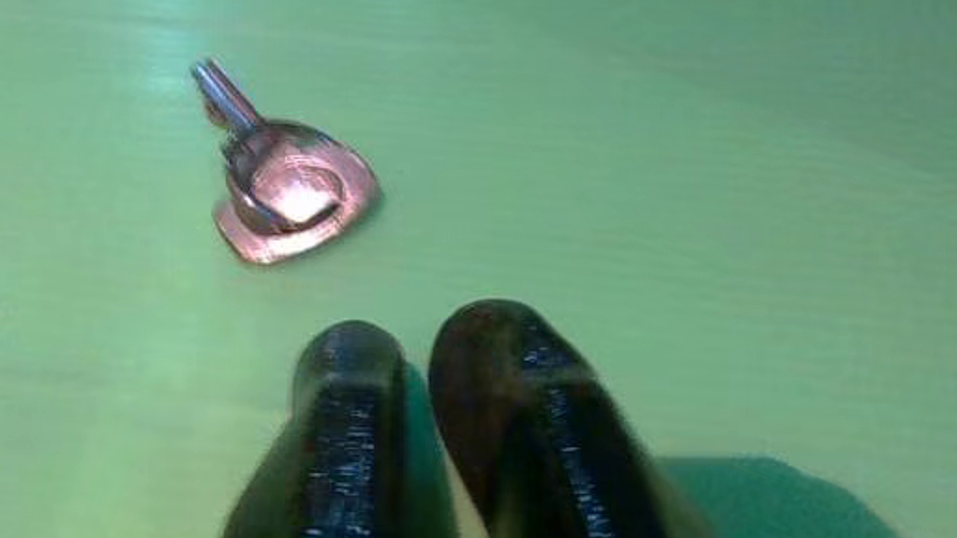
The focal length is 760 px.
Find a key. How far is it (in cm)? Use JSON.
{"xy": [302, 187], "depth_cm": 12.3}
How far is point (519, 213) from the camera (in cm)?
12.8
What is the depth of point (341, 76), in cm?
14.7
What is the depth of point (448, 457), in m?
0.10
